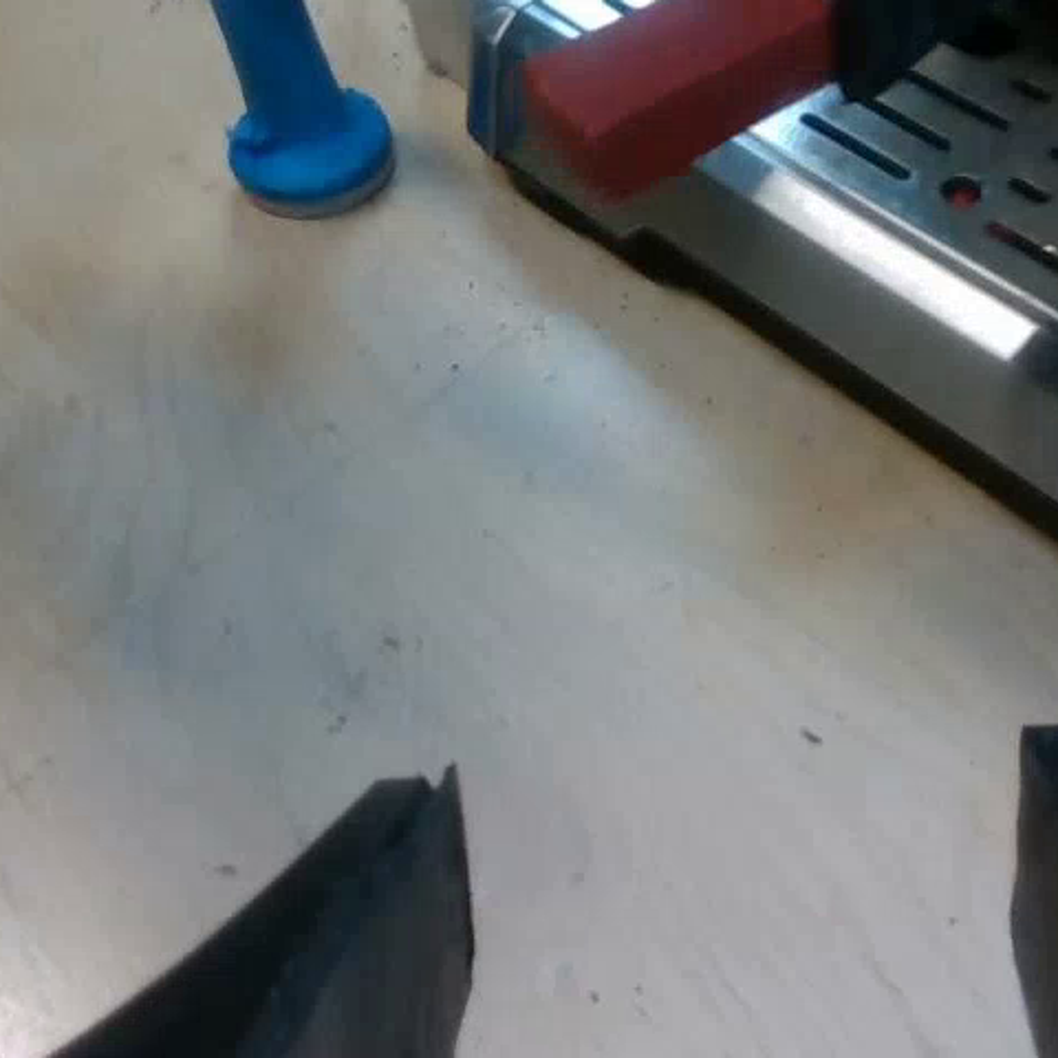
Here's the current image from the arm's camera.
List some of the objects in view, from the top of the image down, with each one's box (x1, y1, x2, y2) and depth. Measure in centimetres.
red block: [525, 0, 835, 198]; 20.0 cm
blue coffee tamper: [212, 0, 395, 218]; 41.0 cm

